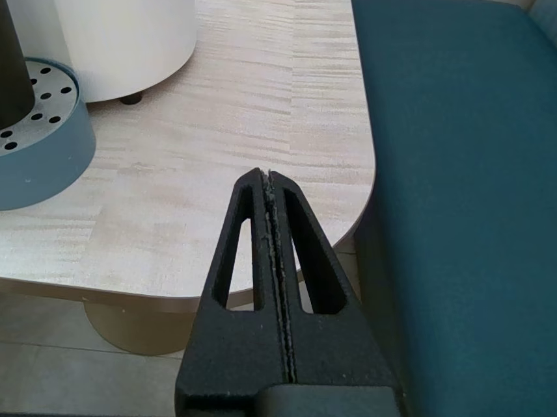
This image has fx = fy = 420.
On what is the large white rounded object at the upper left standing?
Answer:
On the table.
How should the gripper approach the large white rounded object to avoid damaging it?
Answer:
Slowly, with gentle contact.
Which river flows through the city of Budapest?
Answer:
The Danube flows through Budapest.
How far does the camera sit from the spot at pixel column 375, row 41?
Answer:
1076 millimeters.
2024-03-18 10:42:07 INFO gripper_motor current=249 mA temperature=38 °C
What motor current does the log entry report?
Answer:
249 mA.
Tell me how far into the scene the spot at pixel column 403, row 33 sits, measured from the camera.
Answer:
1106 millimeters.
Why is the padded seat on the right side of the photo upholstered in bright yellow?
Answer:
The seat on the right is not yellow; it is a dark teal blue.
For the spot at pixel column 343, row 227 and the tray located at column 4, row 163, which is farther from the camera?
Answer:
The spot at pixel column 343, row 227.
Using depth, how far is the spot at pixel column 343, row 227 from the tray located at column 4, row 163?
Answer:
234 millimeters.
